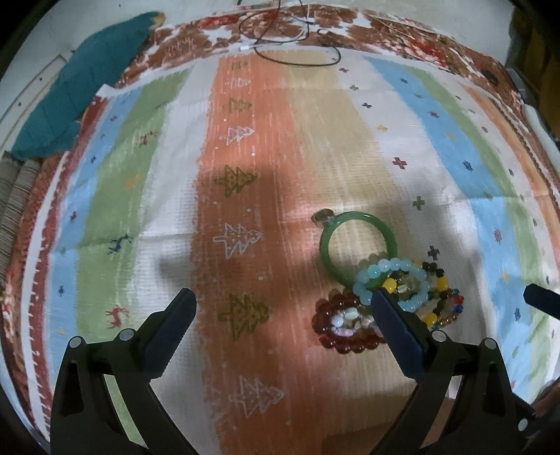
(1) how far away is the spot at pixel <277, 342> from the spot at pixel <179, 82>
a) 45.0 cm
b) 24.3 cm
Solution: a
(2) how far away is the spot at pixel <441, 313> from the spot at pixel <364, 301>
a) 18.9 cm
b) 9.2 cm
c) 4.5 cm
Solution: b
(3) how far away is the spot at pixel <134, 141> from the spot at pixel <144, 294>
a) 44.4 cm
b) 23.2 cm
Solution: b
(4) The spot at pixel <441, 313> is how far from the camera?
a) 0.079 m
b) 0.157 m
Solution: b
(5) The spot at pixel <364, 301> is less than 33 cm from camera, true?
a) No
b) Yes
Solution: b
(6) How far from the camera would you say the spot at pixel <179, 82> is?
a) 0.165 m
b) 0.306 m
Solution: b
